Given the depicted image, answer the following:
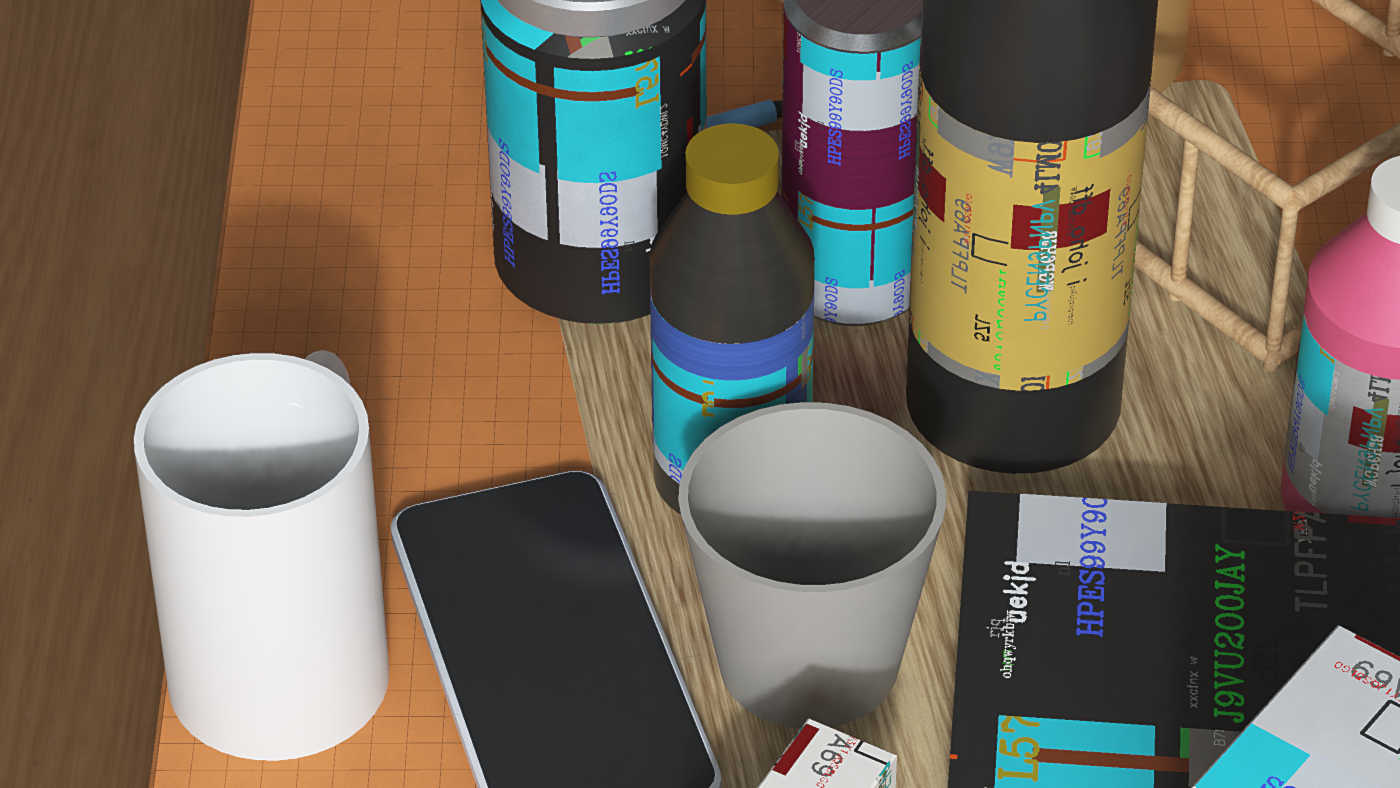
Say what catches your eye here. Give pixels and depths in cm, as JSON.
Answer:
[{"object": "cup", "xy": [811, 529], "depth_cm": 136.6}, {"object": "can", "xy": [852, 149], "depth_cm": 141.9}]

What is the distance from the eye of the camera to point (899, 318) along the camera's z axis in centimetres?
148.5

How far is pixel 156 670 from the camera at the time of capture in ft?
7.57

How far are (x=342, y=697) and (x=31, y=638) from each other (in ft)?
3.39

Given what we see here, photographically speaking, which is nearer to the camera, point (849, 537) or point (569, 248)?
point (849, 537)

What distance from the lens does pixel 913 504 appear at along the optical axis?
4.375 ft

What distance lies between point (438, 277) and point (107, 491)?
0.95 metres

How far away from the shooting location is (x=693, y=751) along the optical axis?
1.32 meters

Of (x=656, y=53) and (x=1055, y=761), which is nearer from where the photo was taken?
(x=1055, y=761)

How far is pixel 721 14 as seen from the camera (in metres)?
1.61

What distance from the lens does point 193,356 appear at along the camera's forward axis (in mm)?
2493

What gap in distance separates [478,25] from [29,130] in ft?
3.59

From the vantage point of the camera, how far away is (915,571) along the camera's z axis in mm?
1297

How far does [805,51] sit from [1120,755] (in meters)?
0.27

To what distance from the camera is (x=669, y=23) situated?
4.590 feet

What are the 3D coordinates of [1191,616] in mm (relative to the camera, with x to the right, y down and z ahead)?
(159, 72, 1337)

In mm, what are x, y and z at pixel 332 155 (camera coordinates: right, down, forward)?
(-138, -90, 1553)
